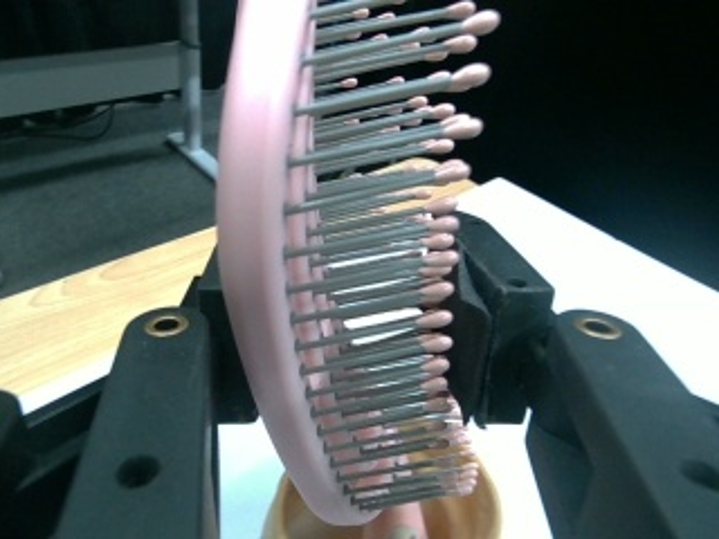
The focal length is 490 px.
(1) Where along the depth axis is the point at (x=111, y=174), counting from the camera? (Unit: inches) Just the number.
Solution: 62.8
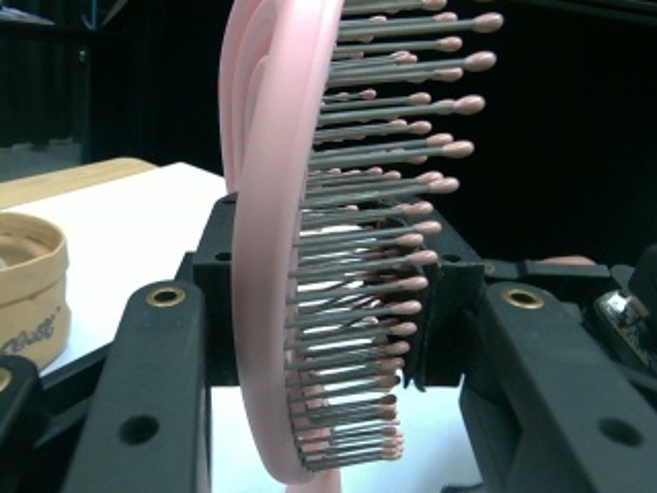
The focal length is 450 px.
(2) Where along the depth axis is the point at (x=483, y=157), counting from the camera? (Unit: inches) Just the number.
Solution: 41.9
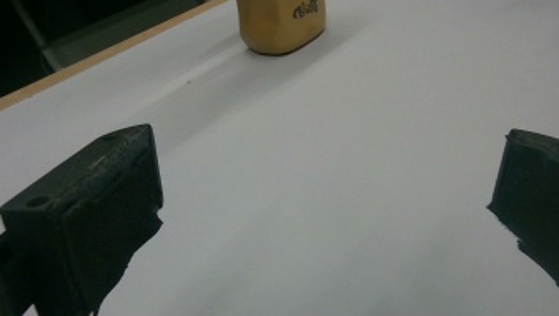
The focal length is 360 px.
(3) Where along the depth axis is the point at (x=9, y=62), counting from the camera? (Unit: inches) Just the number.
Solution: 55.7
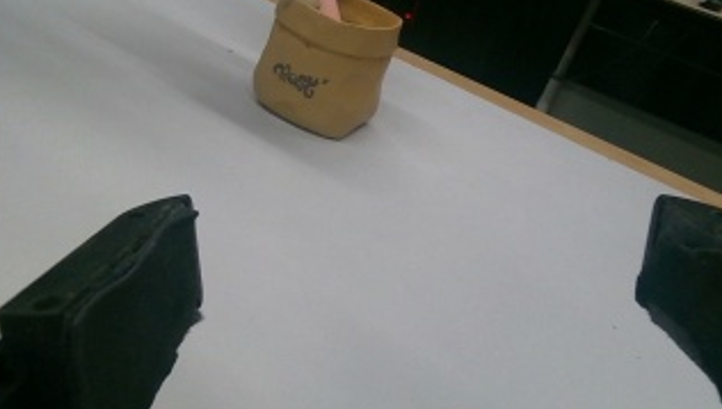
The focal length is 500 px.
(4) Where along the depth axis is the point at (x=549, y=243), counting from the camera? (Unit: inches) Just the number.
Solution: 11.4
